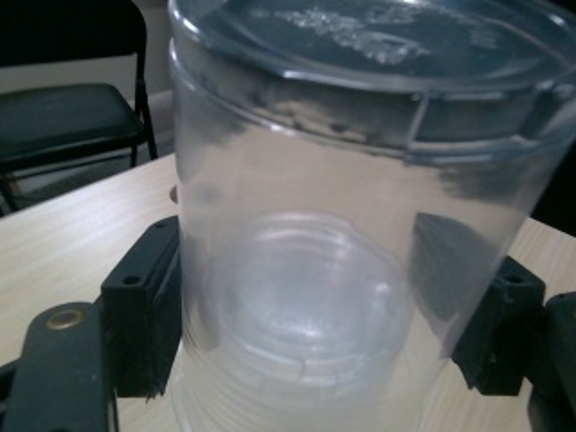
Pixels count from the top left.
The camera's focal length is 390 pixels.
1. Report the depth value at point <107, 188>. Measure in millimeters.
The depth of point <107, 188> is 414 mm.
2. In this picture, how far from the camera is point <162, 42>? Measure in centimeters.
The estimated depth of point <162, 42> from the camera is 153.8 cm.
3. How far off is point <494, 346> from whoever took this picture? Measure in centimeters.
The distance between the lens and point <494, 346> is 7.7 cm.
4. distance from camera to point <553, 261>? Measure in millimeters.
From the viewpoint of this photo, point <553, 261> is 393 mm away.
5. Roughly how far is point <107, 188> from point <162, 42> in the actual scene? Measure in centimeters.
The distance from point <107, 188> to point <162, 42> is 134.3 cm.
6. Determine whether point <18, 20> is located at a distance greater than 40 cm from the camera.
Yes.
